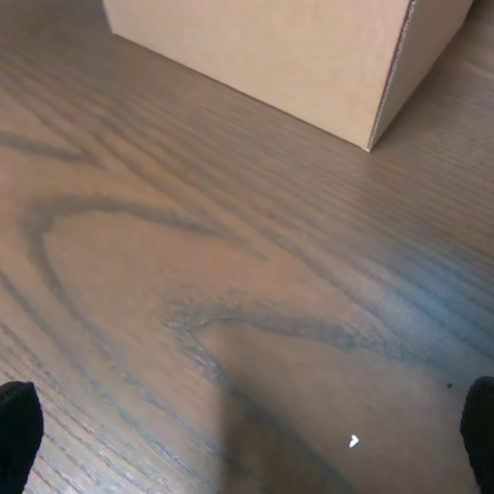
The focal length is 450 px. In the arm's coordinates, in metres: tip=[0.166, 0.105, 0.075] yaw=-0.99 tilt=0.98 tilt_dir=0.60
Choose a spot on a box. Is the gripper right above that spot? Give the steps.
Box: at (329, 57)
Where the gripper would land: (254, 462)
Gap right in the image: about 0.036 m
Gap up in the image: about 0.166 m
Image right, in the arm's axes = (cos(yaw), sin(yaw)) = (cos(-0.99), sin(-0.99)) = (0.549, -0.836)
Image up, in the arm's axes = (-sin(yaw), cos(yaw)) = (0.836, 0.549)
Move = gap right * image right + gap up * image up = 0.036 * (0.549, -0.836) + 0.166 * (0.836, 0.549) = (0.159, 0.061) m
Goal = tip + move = (0.166, 0.105) + (0.159, 0.061) = (0.325, 0.166) m
Length of the move = sqrt(0.159^2 + 0.061^2) = 0.170 m
Lined up (within 0.02 m)? 0.170 >= 0.02, so no
